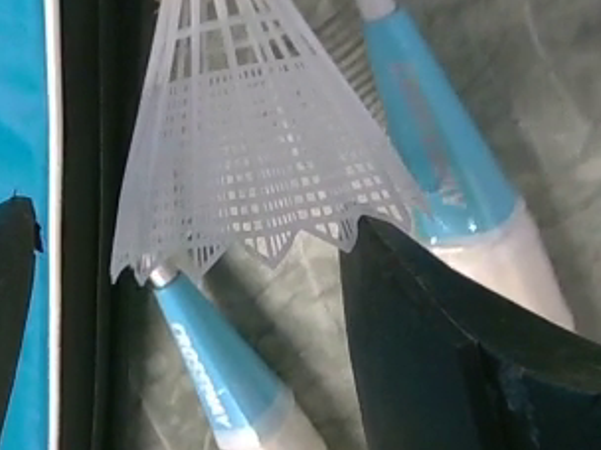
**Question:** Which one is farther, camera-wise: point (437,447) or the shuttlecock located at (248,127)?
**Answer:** The shuttlecock located at (248,127)

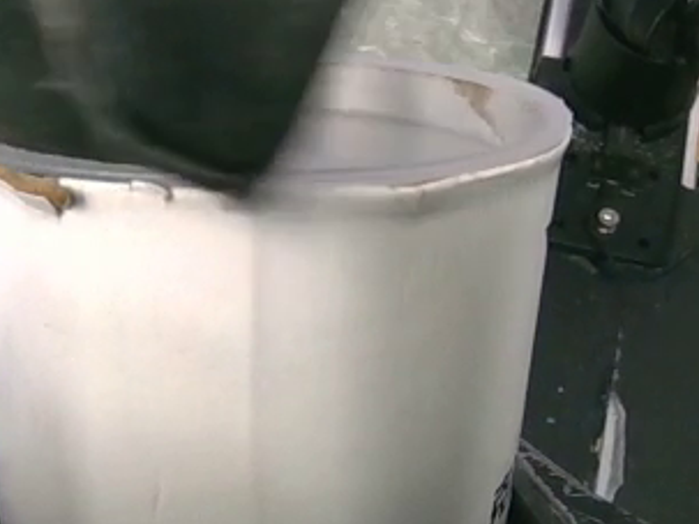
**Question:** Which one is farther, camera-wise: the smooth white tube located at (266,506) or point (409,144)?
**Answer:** Point (409,144)

